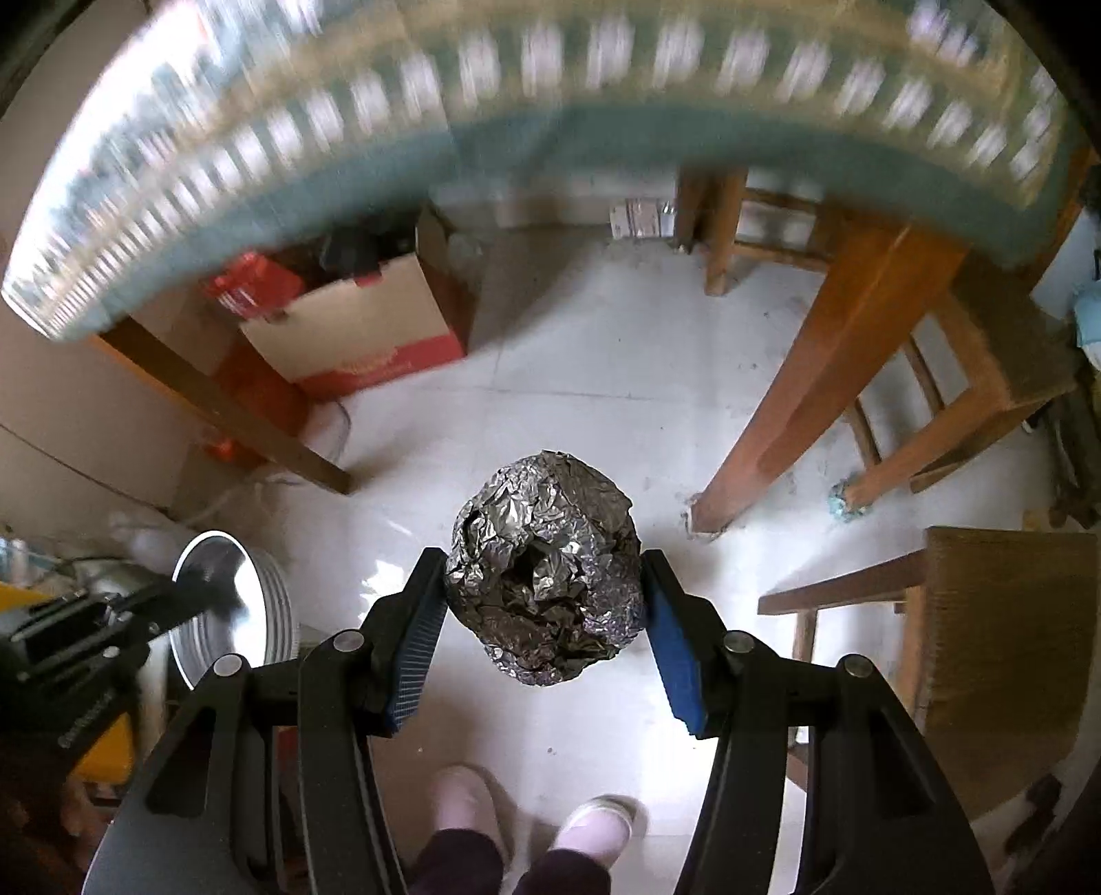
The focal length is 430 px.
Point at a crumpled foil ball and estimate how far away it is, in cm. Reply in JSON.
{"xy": [543, 578], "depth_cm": 9.9}
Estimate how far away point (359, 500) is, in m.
0.761
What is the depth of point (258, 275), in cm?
50.8
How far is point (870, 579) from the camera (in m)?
0.281
